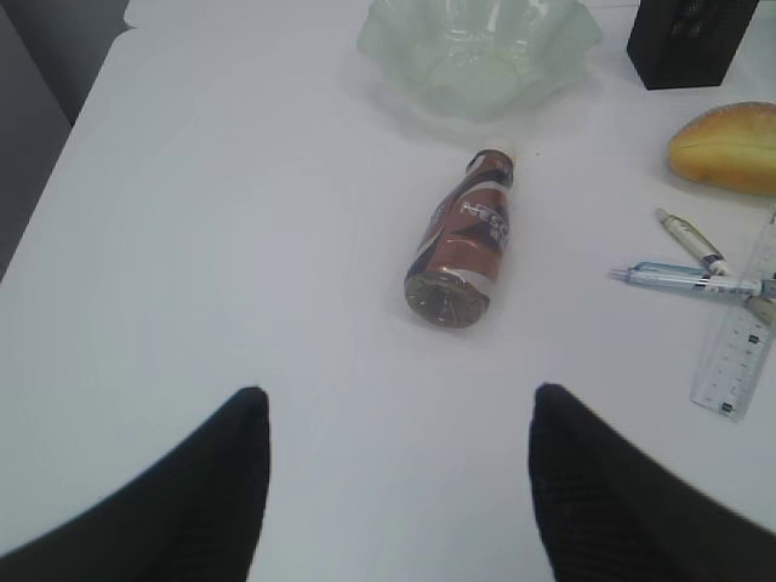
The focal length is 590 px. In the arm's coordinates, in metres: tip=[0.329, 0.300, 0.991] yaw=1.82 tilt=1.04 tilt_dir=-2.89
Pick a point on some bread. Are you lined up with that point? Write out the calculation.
Bread: pixel (725, 150)
Spot straight below the gripper: below the picture
Gap right in the picture ≈ 0.249 m
Gap up in the picture ≈ 0.304 m
Picture right, in the arm's axes = (cos(yaw), sin(yaw)) = (cos(1.82), sin(1.82)) = (-0.247, 0.969)
Picture up, in the arm's axes = (-sin(yaw), cos(yaw)) = (-0.969, -0.247)
Move = gap right * picture right + gap up * picture up = 0.249 * (-0.247, 0.969) + 0.304 * (-0.969, -0.247) = (-0.356, 0.166) m
Target = tip + move = (0.329, 0.300) + (-0.356, 0.166) = (-0.027, 0.466) m
Distance to move = sqrt((-0.356)^2 + 0.166^2) = 0.393 m
Lined up (within 0.02 m)? 0.393 >= 0.02, so no
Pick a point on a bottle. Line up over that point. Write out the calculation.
Bottle: pixel (454, 272)
Spot straight below the gripper: below the picture
Gap right in the picture ≈ 0.037 m
Gap up in the picture ≈ 0.178 m
Picture right, in the arm's axes = (cos(yaw), sin(yaw)) = (cos(1.82), sin(1.82)) = (-0.247, 0.969)
Picture up, in the arm's axes = (-sin(yaw), cos(yaw)) = (-0.969, -0.247)
Move = gap right * picture right + gap up * picture up = 0.037 * (-0.247, 0.969) + 0.178 * (-0.969, -0.247) = (-0.182, -0.008) m
Target = tip + move = (0.329, 0.300) + (-0.182, -0.008) = (0.147, 0.292) m
Distance to move = sqrt((-0.182)^2 + (-0.008)^2) = 0.182 m
Lined up to begin with (within 0.02 m)? 0.182 >= 0.02, so no
